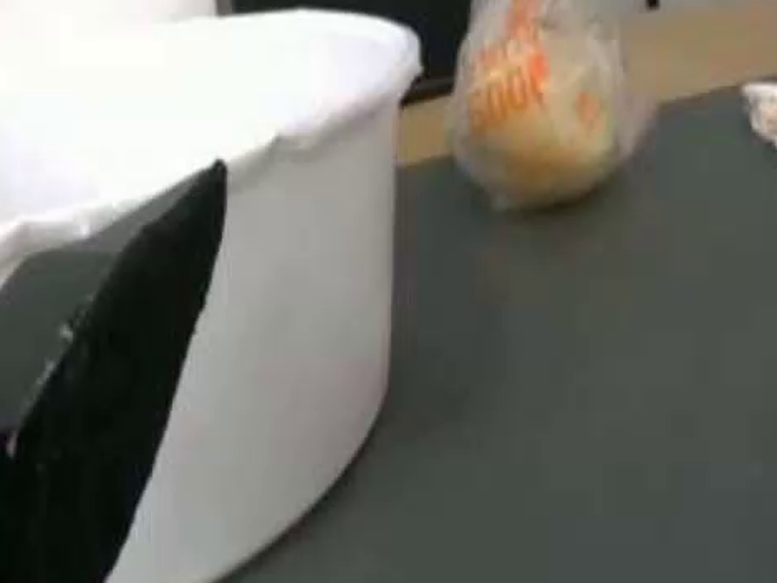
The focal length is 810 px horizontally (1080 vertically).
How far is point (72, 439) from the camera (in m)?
0.086
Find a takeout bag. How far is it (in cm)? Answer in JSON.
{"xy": [545, 115], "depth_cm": 35.9}
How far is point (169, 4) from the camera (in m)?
0.678
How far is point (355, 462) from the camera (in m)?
0.253
